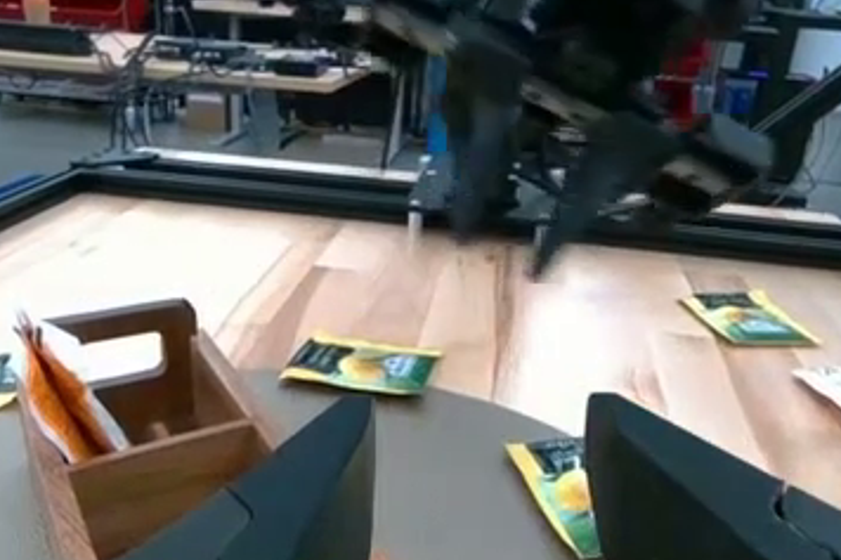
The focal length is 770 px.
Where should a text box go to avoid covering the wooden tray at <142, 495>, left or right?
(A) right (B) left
A
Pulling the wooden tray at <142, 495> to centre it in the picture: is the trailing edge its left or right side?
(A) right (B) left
B
